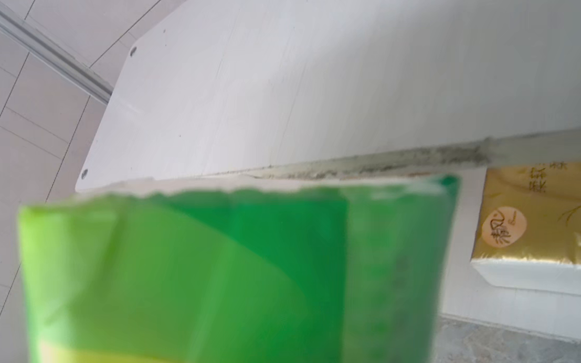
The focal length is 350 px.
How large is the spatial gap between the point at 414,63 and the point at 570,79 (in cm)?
5.2

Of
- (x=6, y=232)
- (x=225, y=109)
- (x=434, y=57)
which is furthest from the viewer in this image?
(x=6, y=232)

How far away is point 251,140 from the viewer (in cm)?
21.3

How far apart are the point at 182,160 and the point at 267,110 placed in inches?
3.10

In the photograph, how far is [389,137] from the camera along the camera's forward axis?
0.505 feet

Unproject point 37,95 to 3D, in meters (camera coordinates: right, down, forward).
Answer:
(-0.537, -0.171, 0.701)

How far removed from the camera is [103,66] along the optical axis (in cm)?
73.3

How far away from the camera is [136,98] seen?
386 millimetres

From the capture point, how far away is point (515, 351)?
1.273 feet

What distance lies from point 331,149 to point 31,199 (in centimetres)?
76.7

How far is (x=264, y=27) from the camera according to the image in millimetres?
260

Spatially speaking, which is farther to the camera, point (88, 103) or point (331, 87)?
point (88, 103)

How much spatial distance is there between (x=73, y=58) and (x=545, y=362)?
89.2 centimetres

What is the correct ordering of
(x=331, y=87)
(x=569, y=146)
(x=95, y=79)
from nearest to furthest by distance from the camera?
(x=569, y=146) < (x=331, y=87) < (x=95, y=79)

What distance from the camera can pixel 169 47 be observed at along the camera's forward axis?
0.375 meters

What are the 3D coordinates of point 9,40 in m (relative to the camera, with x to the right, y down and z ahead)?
(-0.560, -0.263, 0.666)

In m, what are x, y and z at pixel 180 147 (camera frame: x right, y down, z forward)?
(-0.085, -0.023, 0.265)

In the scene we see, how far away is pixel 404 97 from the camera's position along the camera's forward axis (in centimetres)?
15.9

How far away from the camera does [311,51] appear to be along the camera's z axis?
0.703 ft

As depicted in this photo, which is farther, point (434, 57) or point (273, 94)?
point (273, 94)

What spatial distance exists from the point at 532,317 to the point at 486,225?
93mm

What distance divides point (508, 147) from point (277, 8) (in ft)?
0.589

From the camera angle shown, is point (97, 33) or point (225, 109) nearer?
point (225, 109)
